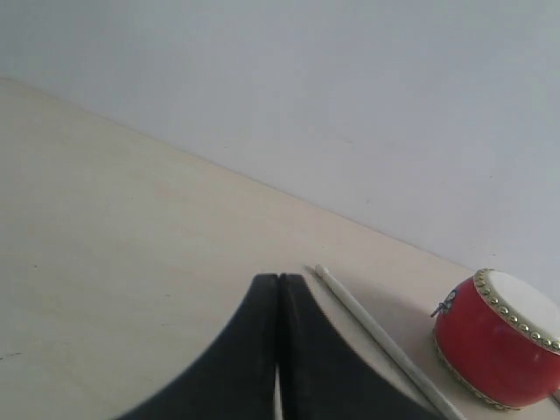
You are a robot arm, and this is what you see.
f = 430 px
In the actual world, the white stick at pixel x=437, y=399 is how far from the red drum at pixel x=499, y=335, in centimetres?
9.0
